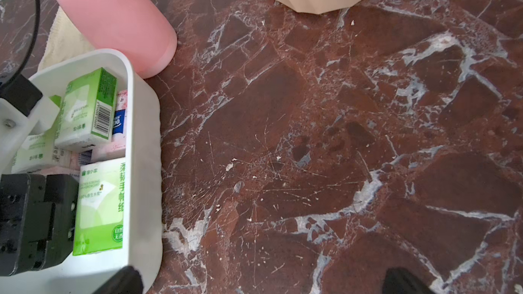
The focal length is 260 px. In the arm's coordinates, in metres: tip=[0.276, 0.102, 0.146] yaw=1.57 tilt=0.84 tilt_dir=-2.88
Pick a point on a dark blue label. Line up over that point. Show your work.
Dark blue label: pixel (120, 113)
Spot straight below the gripper: (308, 248)
Offset right in the picture ~ -0.194 m
Offset up in the picture ~ 0.125 m
Picture right, in the arm's axes = (cos(yaw), sin(yaw)) = (cos(1.57), sin(1.57)) = (0.001, 1.000)
Picture up, in the arm's axes = (-sin(yaw), cos(yaw)) = (-1.000, 0.001)
Move = offset right * picture right + offset up * picture up = -0.194 * (0.001, 1.000) + 0.125 * (-1.000, 0.001) = (-0.125, -0.194) m
New position = tip + move = (0.276, 0.102) + (-0.125, -0.194) = (0.151, -0.092) m
Distance to move = sqrt((-0.125)**2 + (-0.194)**2) = 0.231 m
Already lined up (within 0.02 m)? 0.231 >= 0.02, so no
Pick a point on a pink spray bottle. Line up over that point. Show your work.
Pink spray bottle: pixel (115, 15)
Spot straight below the gripper: (308, 248)
Offset right in the picture ~ -0.174 m
Offset up in the picture ~ 0.204 m
Picture right, in the arm's axes = (cos(yaw), sin(yaw)) = (cos(1.57), sin(1.57)) = (0.001, 1.000)
Picture up, in the arm's axes = (-sin(yaw), cos(yaw)) = (-1.000, 0.001)
Move = offset right * picture right + offset up * picture up = -0.174 * (0.001, 1.000) + 0.204 * (-1.000, 0.001) = (-0.204, -0.174) m
New position = tip + move = (0.276, 0.102) + (-0.204, -0.174) = (0.072, -0.072) m
Distance to move = sqrt((-0.204)**2 + (-0.174)**2) = 0.268 m
Already lined up (within 0.02 m)? 0.268 >= 0.02, so no
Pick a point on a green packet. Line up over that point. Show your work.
Green packet: pixel (100, 212)
Spot straight below the gripper: (308, 248)
Offset right in the picture ~ -0.168 m
Offset up in the picture ~ 0.026 m
Picture right, in the arm's axes = (cos(yaw), sin(yaw)) = (cos(1.57), sin(1.57)) = (0.001, 1.000)
Picture up, in the arm's axes = (-sin(yaw), cos(yaw)) = (-1.000, 0.001)
Move = offset right * picture right + offset up * picture up = -0.168 * (0.001, 1.000) + 0.026 * (-1.000, 0.001) = (-0.026, -0.168) m
New position = tip + move = (0.276, 0.102) + (-0.026, -0.168) = (0.250, -0.066) m
Distance to move = sqrt((-0.026)**2 + (-0.168)**2) = 0.170 m
Already lined up (within 0.02 m)? 0.170 >= 0.02, so no
